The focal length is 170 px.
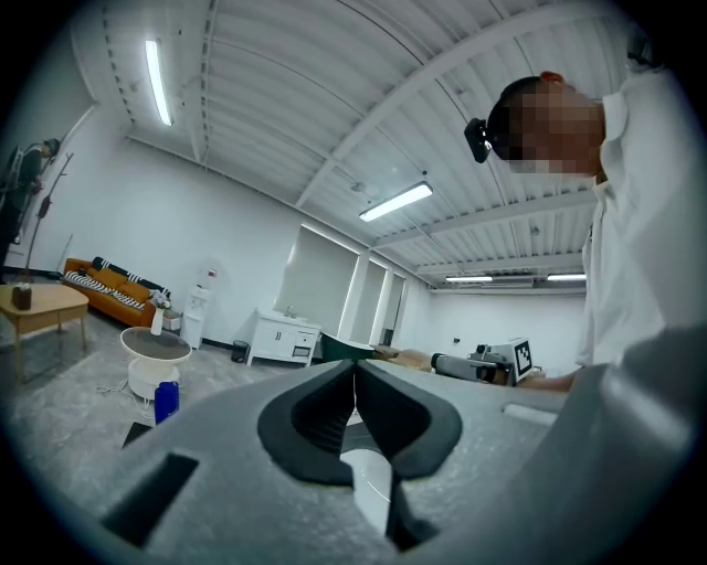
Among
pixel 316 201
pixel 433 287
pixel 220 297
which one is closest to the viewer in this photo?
pixel 220 297

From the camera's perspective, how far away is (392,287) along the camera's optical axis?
486.3 centimetres

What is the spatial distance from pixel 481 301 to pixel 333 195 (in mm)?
5009

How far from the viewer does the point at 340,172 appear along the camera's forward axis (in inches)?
83.04

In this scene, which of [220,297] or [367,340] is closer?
[220,297]

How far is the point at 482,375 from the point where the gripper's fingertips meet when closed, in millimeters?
224

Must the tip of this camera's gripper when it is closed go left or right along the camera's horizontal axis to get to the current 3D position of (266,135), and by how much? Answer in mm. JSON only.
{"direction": "left", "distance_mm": 1110}

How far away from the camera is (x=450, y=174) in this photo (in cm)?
163.4

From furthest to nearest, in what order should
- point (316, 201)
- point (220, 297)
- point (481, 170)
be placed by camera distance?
point (316, 201) > point (220, 297) > point (481, 170)

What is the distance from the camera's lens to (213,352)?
74.99 inches

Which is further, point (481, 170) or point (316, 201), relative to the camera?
point (316, 201)

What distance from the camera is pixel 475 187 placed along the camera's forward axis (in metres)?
1.649

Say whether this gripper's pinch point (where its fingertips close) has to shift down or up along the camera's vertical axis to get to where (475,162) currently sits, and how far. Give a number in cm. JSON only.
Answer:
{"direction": "up", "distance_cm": 131.4}

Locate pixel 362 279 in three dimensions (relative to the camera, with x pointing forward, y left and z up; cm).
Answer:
(402.7, -22.5, -1.6)

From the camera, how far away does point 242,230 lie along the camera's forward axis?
8.147 ft

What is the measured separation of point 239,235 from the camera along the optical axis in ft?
8.040

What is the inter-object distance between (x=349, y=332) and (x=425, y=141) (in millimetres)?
3648

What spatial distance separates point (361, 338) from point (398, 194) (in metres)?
3.411

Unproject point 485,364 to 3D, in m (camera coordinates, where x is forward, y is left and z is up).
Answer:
(0.197, -0.199, -0.130)

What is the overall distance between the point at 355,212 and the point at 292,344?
2.582 metres

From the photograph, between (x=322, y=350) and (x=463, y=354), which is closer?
(x=322, y=350)

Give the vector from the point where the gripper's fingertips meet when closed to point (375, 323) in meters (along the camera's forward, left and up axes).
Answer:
(4.284, -0.570, -1.159)

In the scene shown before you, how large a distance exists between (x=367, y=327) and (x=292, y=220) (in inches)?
122.14

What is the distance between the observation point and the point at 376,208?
2.211 meters

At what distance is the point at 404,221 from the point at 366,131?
185.1 cm

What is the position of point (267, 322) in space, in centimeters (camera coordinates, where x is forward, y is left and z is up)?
(224.5, 125.1, -64.1)

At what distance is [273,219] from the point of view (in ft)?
9.196
